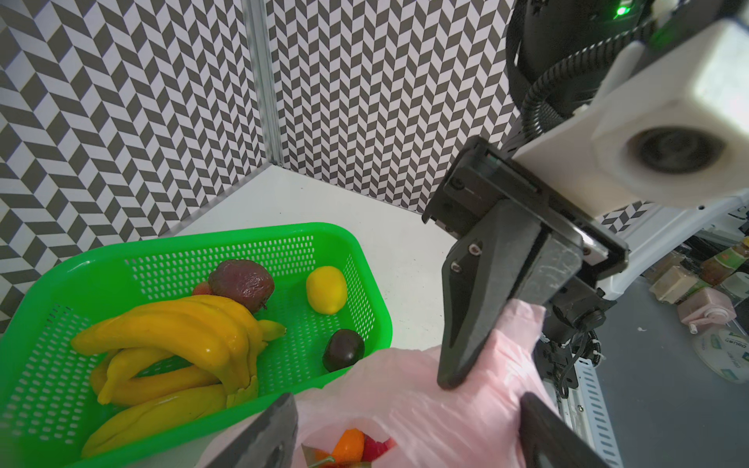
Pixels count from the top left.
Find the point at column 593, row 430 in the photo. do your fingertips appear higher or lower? Higher.
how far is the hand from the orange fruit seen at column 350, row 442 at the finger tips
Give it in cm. 24.4 centimetres.
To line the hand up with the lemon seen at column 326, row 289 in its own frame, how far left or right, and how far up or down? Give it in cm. 11.6 centimetres to the left, then 14.6 centimetres down.
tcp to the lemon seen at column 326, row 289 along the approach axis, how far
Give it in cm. 28.9 centimetres.
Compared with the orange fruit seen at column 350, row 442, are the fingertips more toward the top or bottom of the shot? Top.
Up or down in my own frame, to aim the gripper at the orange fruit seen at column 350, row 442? Down.
